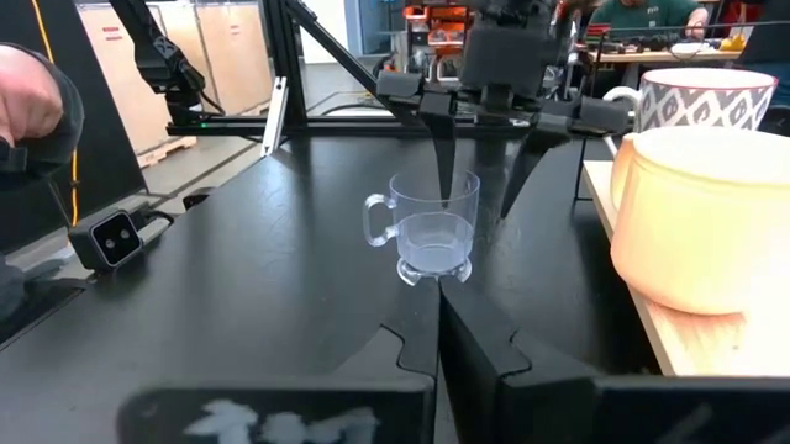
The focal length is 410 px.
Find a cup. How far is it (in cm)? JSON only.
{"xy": [700, 241], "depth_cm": 19.0}
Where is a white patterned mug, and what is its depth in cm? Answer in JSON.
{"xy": [686, 96], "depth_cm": 25.5}
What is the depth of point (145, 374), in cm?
25.4
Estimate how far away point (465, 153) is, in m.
0.56
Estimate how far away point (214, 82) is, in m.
2.69
